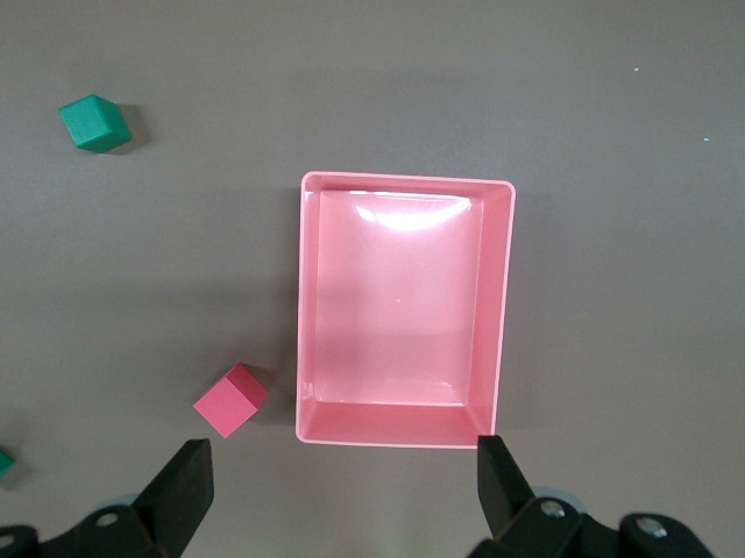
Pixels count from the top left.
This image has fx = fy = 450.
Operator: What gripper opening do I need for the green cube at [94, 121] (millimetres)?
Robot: Width-wise, the green cube at [94, 121] comes in at 65 millimetres.
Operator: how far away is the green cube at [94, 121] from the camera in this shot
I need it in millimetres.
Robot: The z-distance from the camera to the green cube at [94, 121] is 533 millimetres.
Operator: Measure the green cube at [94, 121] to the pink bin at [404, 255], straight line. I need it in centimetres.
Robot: The segment joining the green cube at [94, 121] and the pink bin at [404, 255] has a length of 41.3 centimetres.
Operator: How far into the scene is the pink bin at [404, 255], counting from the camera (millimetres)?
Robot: Relative to the camera, the pink bin at [404, 255] sits at a depth of 610 millimetres.
